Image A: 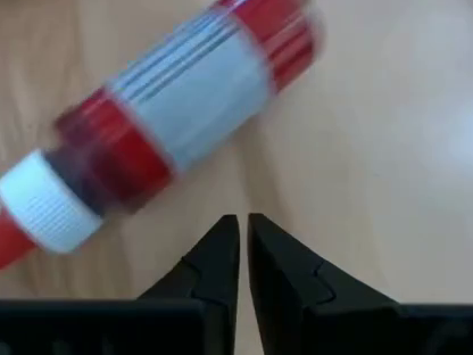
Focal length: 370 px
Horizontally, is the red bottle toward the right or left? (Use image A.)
left
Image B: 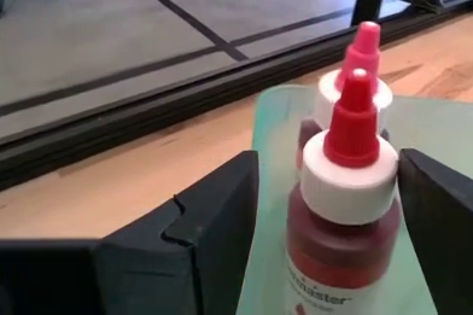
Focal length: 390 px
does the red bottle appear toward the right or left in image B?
right
